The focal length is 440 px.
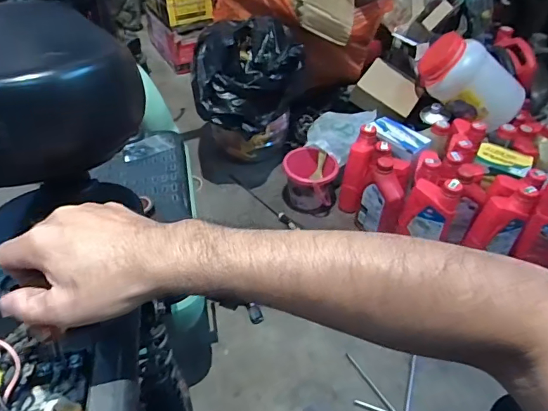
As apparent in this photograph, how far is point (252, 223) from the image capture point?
47.92 inches

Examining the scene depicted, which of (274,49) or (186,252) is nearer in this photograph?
(186,252)

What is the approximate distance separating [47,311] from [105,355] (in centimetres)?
8.0

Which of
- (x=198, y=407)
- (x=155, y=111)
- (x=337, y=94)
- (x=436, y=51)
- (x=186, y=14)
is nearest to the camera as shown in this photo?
(x=198, y=407)

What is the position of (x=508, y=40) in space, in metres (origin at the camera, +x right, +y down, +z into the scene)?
(0.947, -0.667, 1.761)

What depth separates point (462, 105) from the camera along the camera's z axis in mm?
1286

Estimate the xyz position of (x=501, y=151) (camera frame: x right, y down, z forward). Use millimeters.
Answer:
(639, -152, 1225)

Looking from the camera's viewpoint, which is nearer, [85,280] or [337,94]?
[85,280]

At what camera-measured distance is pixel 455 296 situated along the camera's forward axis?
25.1 cm

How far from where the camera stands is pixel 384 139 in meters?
1.181

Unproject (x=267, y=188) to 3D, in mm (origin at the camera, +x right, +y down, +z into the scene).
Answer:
(-20, -55, 1420)

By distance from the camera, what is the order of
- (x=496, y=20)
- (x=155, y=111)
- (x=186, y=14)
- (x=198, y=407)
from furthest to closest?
(x=496, y=20) > (x=186, y=14) > (x=155, y=111) > (x=198, y=407)

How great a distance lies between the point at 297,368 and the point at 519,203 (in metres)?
0.671

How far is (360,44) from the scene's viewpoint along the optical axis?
1.430 meters

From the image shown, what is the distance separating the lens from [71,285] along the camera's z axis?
0.911ft

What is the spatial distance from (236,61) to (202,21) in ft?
3.011

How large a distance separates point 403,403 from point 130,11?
248.4 cm

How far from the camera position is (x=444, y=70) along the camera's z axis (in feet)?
4.071

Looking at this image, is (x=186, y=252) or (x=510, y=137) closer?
(x=186, y=252)

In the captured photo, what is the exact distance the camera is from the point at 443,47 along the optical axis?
1246mm

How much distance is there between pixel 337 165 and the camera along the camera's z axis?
50.01 inches

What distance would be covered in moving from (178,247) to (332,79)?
1232 millimetres

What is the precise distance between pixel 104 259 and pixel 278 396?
69.6cm
